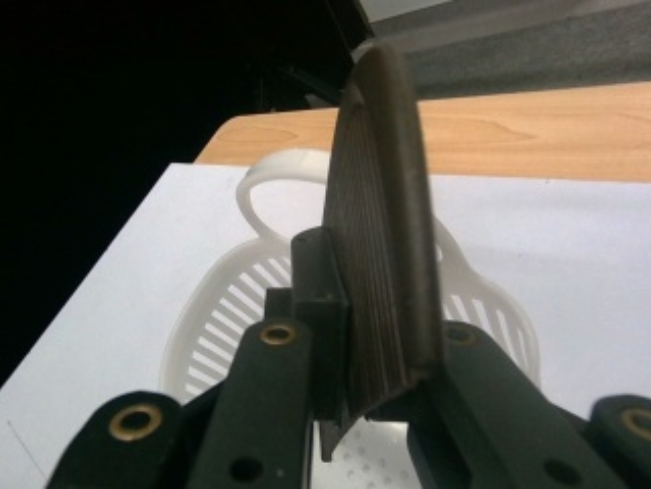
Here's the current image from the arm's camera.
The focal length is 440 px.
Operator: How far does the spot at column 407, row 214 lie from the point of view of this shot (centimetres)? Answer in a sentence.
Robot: The range from the camera to the spot at column 407, row 214 is 6.1 cm.
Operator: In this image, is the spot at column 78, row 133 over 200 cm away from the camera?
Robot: no
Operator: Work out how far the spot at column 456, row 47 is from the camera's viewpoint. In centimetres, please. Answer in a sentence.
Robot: The spot at column 456, row 47 appears at a camera distance of 152.5 cm.
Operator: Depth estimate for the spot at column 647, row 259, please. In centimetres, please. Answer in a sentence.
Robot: The spot at column 647, row 259 lies at roughly 20.8 cm from the camera.
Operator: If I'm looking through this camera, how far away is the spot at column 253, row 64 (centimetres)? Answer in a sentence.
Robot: The spot at column 253, row 64 sits 141.2 cm from the camera.
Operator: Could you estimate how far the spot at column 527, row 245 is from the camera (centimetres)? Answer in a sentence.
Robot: The distance between the lens and the spot at column 527, row 245 is 23.9 cm.
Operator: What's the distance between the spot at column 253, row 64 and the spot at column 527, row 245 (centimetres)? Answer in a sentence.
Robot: A straight line from the spot at column 253, row 64 to the spot at column 527, row 245 would be 135.3 cm long.
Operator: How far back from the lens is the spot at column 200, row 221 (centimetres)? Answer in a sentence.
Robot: From where the picture was taken, the spot at column 200, row 221 is about 40.8 cm away.
